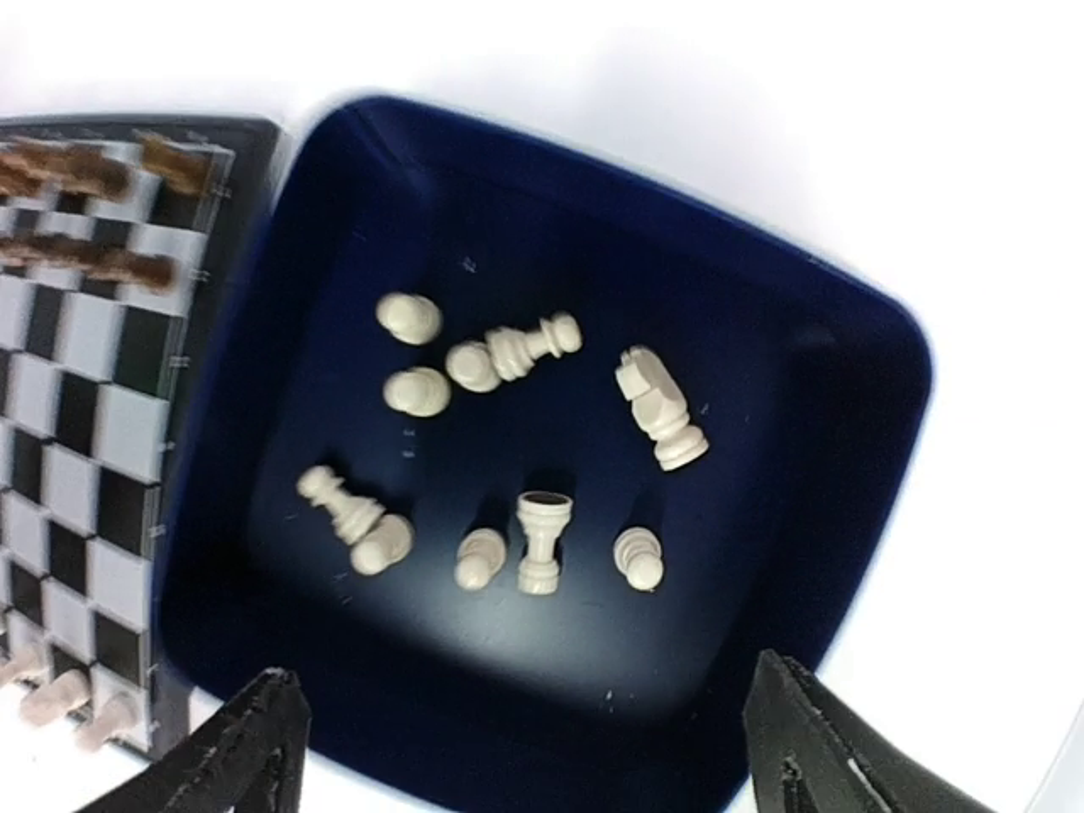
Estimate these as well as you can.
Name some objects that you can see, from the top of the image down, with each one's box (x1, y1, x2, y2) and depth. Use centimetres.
1. dark blue bin: [154, 98, 932, 813]; 19.3 cm
2. black and white chessboard: [0, 120, 276, 755]; 18.6 cm
3. brown chess piece: [141, 136, 212, 196]; 17.0 cm
4. brown chess piece: [58, 146, 130, 202]; 15.6 cm
5. brown chess piece: [86, 249, 176, 293]; 17.3 cm
6. white chess piece: [376, 293, 442, 346]; 17.1 cm
7. white chess piece: [486, 313, 583, 381]; 17.7 cm
8. white chess piece: [445, 342, 501, 393]; 17.1 cm
9. white chess piece: [617, 347, 710, 471]; 17.5 cm
10. white chess piece: [383, 368, 451, 417]; 17.4 cm
11. white chess piece: [296, 466, 384, 545]; 18.2 cm
12. white chess piece: [517, 491, 572, 595]; 17.9 cm
13. white chess piece: [351, 515, 413, 576]; 18.0 cm
14. white chess piece: [613, 527, 664, 591]; 17.0 cm
15. white chess piece: [454, 528, 506, 591]; 17.6 cm
16. white chess piece: [76, 693, 139, 752]; 18.5 cm

